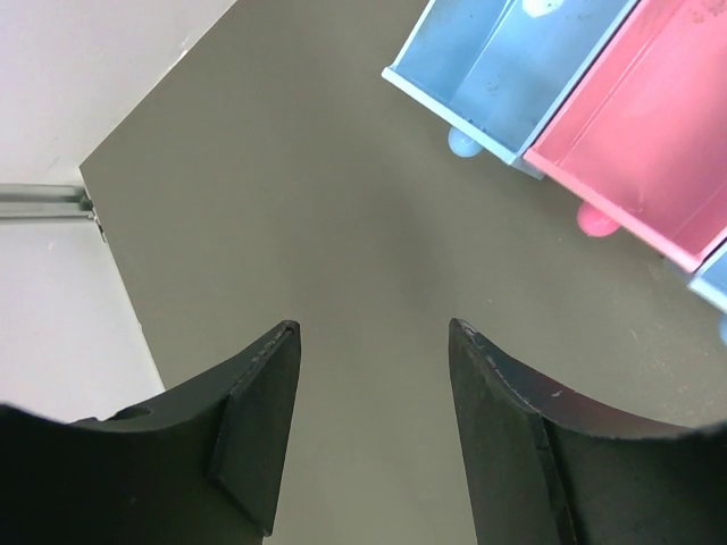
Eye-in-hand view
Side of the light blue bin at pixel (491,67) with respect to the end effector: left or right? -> right
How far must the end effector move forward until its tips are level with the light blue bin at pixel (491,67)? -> about 6.6 inches
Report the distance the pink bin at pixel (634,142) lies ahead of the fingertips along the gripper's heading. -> about 4.4 inches
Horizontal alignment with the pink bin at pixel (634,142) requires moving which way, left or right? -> right
